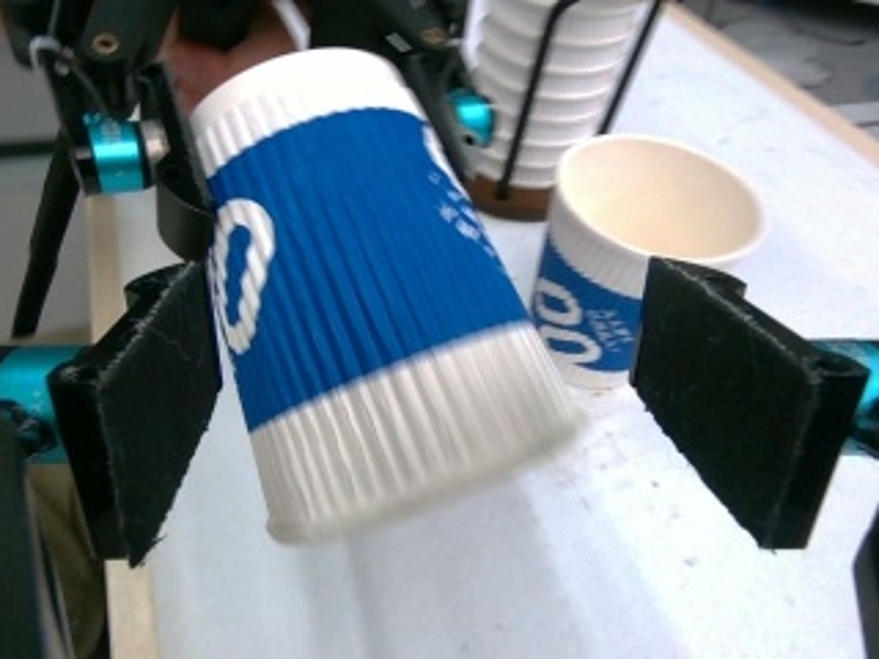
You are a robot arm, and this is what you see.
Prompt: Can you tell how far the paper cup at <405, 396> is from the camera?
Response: About 0.104 meters.

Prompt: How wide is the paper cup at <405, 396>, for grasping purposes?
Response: 0.055 meters, roughly.

